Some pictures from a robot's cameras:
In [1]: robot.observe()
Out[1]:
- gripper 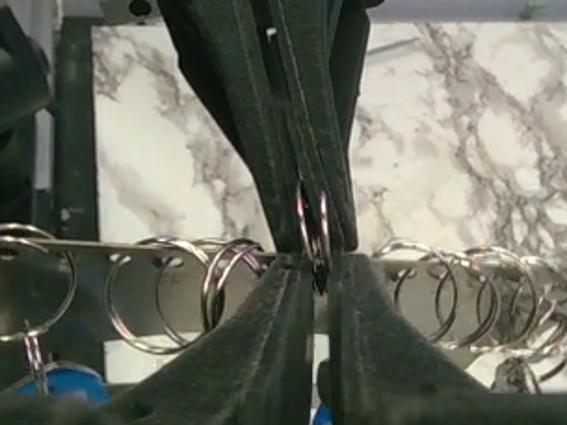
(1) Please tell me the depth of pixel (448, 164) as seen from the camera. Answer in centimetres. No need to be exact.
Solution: 62 cm
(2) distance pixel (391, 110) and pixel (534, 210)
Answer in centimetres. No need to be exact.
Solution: 16 cm
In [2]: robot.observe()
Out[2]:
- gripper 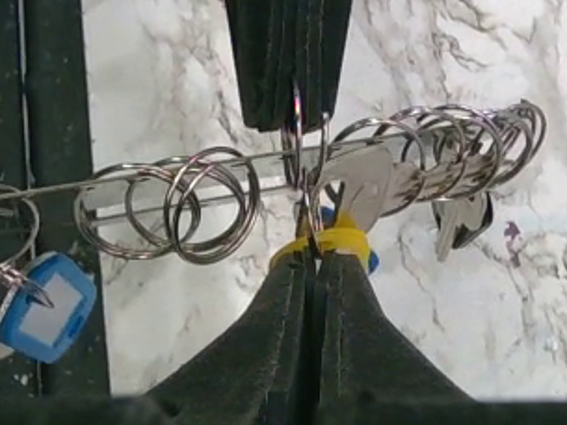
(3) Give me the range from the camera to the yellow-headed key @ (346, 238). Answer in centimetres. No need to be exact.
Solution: 15 cm
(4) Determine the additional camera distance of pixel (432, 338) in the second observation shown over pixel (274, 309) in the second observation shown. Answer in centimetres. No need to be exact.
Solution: 25 cm
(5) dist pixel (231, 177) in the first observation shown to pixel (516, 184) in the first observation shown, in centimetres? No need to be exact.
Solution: 24 cm
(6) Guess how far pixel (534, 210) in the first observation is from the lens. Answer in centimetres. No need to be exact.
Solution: 59 cm
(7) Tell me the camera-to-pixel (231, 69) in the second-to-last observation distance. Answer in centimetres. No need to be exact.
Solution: 14 cm
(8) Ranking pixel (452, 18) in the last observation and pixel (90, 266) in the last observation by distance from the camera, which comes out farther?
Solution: Pixel (452, 18) in the last observation
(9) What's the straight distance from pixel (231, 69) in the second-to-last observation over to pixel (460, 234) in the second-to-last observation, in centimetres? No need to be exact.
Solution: 44 cm
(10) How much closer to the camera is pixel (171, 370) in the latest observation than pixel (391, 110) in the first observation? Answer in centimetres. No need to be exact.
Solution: 32 cm
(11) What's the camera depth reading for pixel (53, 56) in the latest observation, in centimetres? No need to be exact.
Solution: 39 cm
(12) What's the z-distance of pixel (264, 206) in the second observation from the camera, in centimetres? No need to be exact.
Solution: 37 cm
